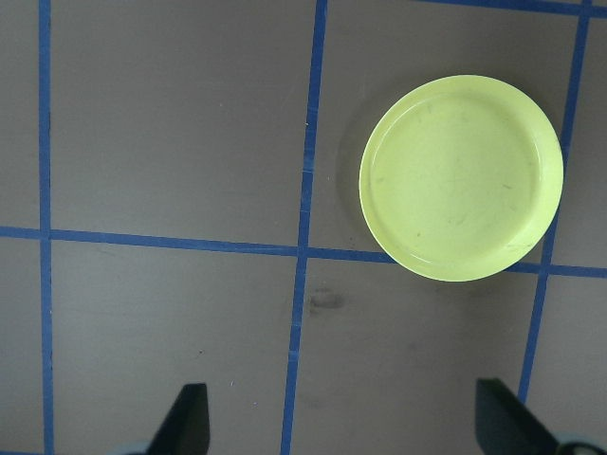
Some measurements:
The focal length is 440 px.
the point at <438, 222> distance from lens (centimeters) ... 41.5
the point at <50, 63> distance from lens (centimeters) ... 38.9
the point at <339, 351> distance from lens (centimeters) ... 43.9
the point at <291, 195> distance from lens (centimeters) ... 41.2
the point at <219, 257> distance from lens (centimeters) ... 42.1
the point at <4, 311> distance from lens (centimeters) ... 42.7
